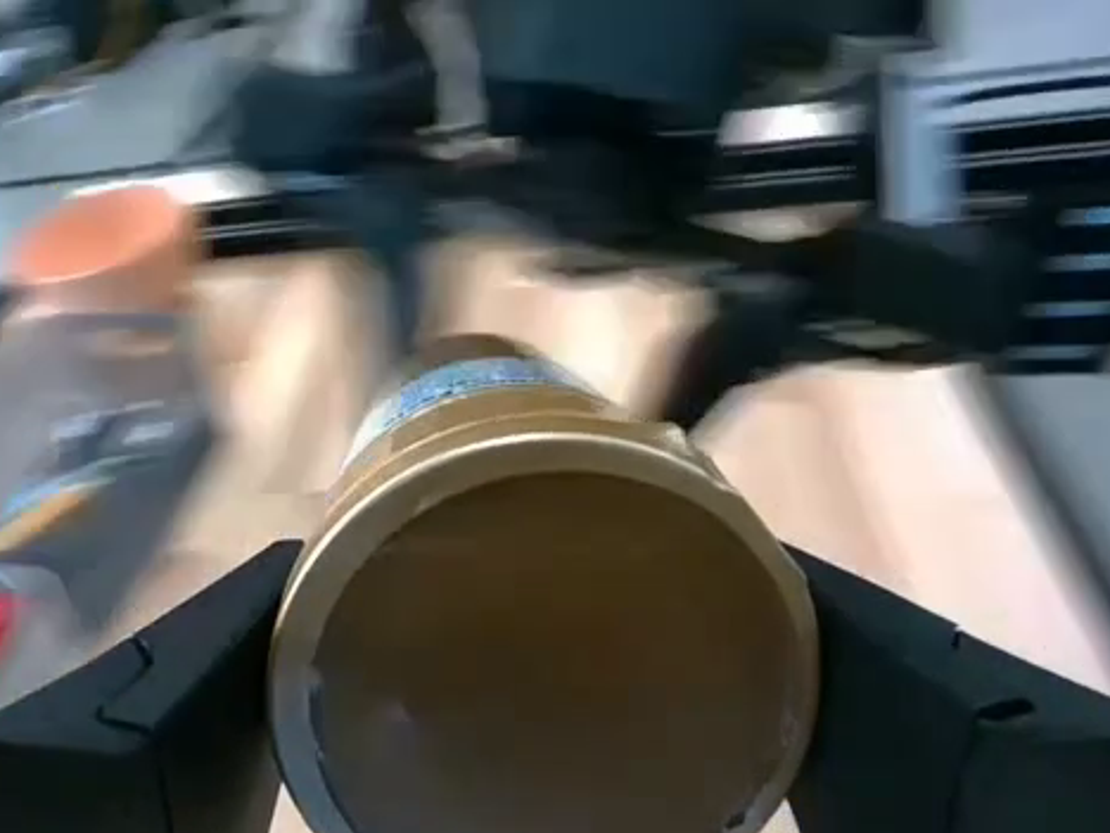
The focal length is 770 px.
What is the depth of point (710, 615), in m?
0.079
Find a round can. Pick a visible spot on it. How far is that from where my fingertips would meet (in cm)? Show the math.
Where the fingertips would meet: at (517, 569), depth: about 11.0 cm
Round can: at (546, 644), depth: about 8.0 cm
Ahead = object depth - fingertip depth = 8.0 - 11.0 = -3.0 cm
Right of the fingertips: about 0.0 cm
Down from the fingertips: about 0.3 cm
Total distance = sqrt(ahead^2 + right^2 + down^2) = sqrt((-3.0)^2 + 0.0^2 + 0.3^2) = 3.0 cm
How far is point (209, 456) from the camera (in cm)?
48.7
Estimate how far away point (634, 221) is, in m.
0.189
